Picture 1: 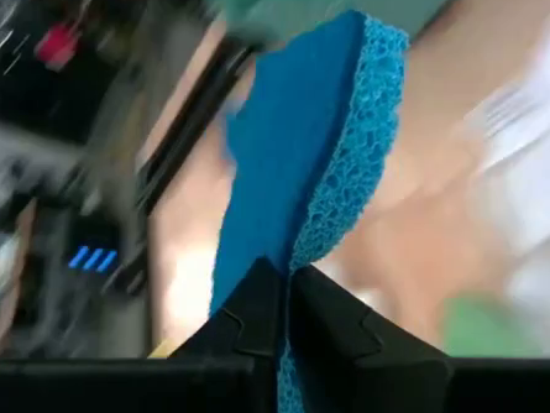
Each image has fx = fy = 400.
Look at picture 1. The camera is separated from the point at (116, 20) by 405 cm.
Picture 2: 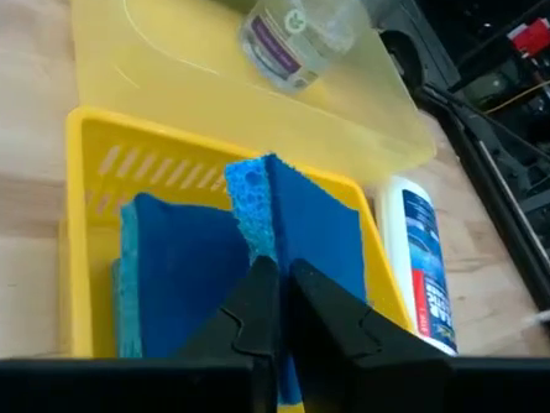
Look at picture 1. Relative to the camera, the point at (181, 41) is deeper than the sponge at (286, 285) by 333 cm.
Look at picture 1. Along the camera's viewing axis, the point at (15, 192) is 372 cm out.
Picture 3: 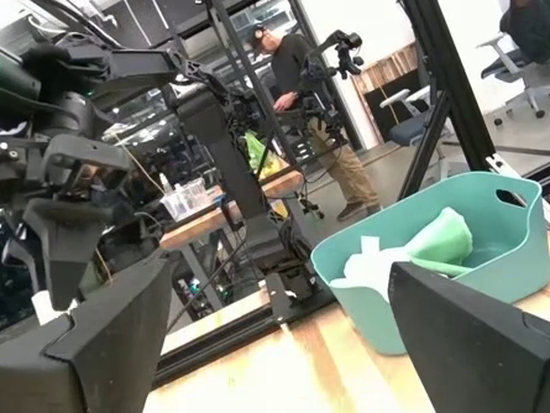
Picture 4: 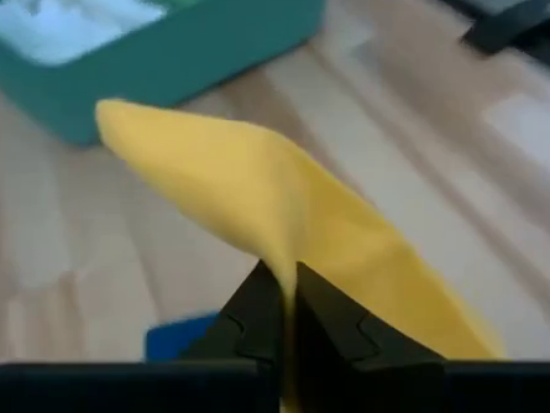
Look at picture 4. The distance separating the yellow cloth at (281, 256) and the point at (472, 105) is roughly 22 cm.
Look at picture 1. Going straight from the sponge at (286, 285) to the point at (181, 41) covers 372 cm.
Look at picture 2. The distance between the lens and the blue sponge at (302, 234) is 11 cm.
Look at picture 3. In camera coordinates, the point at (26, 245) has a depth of 31 cm.
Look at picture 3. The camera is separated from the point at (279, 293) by 75 cm.
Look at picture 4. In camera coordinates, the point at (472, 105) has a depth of 26 cm.
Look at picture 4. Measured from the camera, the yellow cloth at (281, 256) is 8 cm away.
